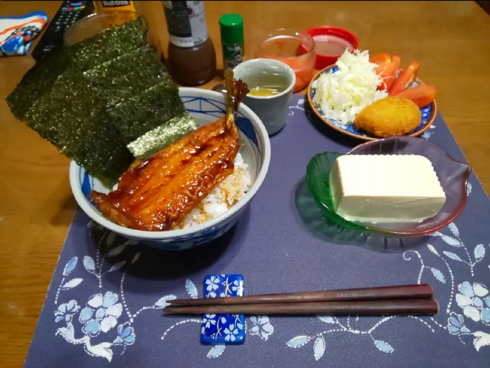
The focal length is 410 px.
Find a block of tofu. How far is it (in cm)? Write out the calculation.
Pixel: (386, 188)
Edges: (329, 184), (444, 193)
Apparent span = sqrt((444 - 329)^2 + (193 - 184)^2) = 115 px
Actual span ≈ 10.1 cm
Depth = focal length * actual span / apparent span = 410 * 10.1 / 115 = 36.0 cm
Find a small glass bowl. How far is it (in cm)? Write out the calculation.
Pixel: (396, 145)
Edges: (308, 181), (465, 185)
Apparent span = sqrt((465 - 308)^2 + (185 - 181)^2) = 157 px
Actual span ≈ 15.1 cm
Depth = focal length * actual span / apparent span = 410 * 15.1 / 157 = 39.4 cm
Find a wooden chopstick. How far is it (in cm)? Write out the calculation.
Pixel: (318, 308)
Edges: (163, 311), (437, 306)
Apparent span = sqrt((437 - 163)^2 + (311 - 306)^2) = 274 px
Actual span ≈ 21.5 cm
Depth = focal length * actual span / apparent span = 410 * 21.5 / 274 = 32.2 cm
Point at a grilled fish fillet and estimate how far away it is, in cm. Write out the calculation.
Pixel: (177, 173)
Edges: (117, 223), (247, 91)
Apparent span = sqrt((247 - 117)^2 + (223 - 91)^2) = 185 px
Actual span ≈ 15.9 cm
Depth = focal length * actual span / apparent span = 410 * 15.9 / 185 = 35.2 cm
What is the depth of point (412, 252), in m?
0.36
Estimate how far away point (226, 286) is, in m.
0.34
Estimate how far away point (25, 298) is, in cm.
34.7
